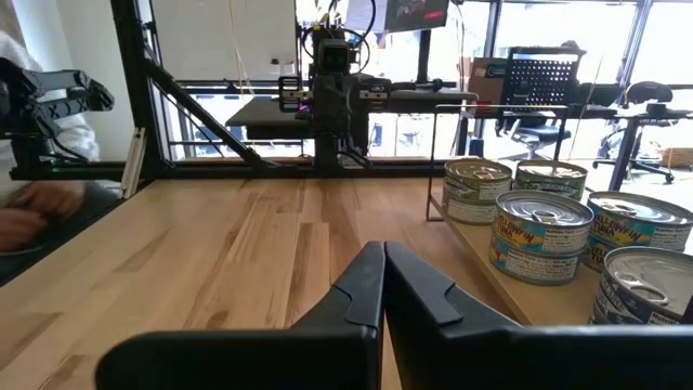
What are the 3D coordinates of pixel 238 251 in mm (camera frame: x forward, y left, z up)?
(464, 152, -73)

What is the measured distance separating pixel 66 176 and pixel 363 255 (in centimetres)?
86.5

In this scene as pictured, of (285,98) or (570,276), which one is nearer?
(570,276)

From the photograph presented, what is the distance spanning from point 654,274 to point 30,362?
482mm

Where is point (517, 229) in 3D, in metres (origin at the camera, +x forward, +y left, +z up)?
(0.326, -0.151, -0.030)

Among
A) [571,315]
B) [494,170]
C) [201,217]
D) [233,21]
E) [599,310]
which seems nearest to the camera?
[599,310]

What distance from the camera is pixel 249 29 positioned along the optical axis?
2.80 metres

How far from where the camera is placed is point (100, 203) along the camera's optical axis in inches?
24.07

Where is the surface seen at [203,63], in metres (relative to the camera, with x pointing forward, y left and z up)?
(2.855, 1.231, 1.081)

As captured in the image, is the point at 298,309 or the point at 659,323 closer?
the point at 659,323

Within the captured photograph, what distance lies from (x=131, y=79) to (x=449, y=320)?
0.77 meters

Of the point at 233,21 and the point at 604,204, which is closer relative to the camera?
the point at 604,204

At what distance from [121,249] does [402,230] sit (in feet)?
1.27

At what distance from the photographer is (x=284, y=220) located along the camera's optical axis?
0.56m

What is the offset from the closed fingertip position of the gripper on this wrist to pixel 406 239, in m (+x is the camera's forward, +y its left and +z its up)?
(0.399, -0.065, -0.044)

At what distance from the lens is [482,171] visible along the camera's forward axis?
1.503ft

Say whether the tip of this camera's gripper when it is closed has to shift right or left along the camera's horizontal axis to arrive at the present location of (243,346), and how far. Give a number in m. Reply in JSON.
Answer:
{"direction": "left", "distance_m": 0.021}

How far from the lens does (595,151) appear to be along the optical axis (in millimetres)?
3611

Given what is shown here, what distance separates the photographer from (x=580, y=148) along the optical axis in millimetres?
3613

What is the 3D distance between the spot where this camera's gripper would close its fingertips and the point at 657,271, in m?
0.24

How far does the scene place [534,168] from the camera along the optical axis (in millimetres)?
471

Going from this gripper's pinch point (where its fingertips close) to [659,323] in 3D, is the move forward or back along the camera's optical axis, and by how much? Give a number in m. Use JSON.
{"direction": "forward", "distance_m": 0.103}

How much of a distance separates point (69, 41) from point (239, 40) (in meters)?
1.16

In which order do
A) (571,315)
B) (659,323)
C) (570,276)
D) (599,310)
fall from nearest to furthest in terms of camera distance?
1. (659,323)
2. (599,310)
3. (571,315)
4. (570,276)

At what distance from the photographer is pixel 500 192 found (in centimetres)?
43.6

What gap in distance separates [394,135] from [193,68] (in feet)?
5.79

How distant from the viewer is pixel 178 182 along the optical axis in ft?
2.33
